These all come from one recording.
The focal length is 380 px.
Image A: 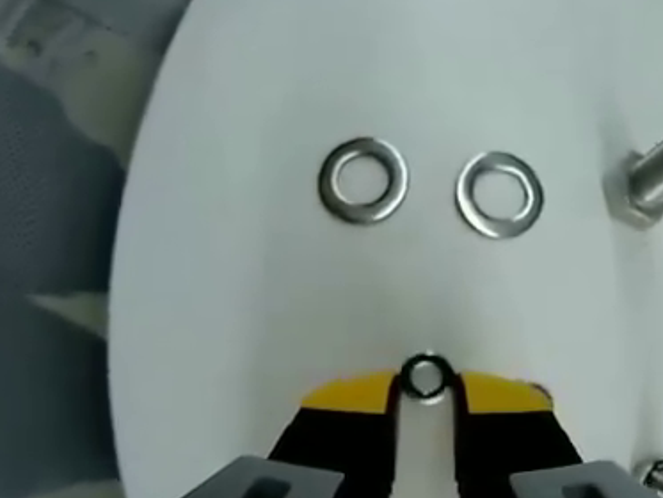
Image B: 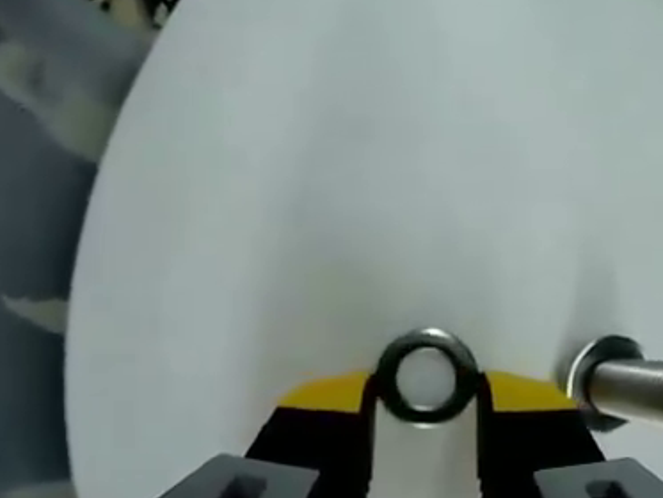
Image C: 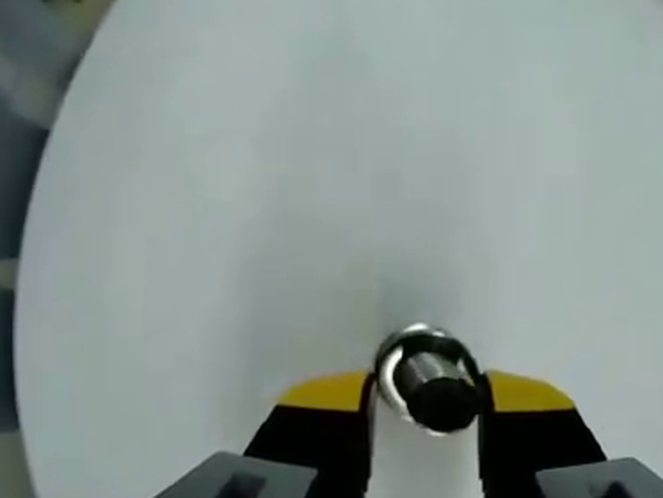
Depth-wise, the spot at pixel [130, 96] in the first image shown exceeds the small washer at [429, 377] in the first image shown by 69 millimetres.
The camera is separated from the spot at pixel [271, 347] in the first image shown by 141 millimetres.
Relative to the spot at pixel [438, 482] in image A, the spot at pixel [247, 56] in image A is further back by 60 millimetres.
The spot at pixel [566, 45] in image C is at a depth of 165 millimetres.
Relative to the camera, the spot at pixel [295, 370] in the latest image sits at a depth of 156 millimetres.
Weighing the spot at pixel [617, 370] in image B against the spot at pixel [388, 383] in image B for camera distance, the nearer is the spot at pixel [617, 370] in image B.
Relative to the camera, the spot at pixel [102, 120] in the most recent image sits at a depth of 186 millimetres.
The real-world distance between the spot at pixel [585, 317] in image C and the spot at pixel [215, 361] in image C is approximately 171 millimetres.
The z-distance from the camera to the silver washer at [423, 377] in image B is 123 millimetres.
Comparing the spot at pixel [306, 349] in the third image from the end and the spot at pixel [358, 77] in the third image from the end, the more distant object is the spot at pixel [358, 77] in the third image from the end.
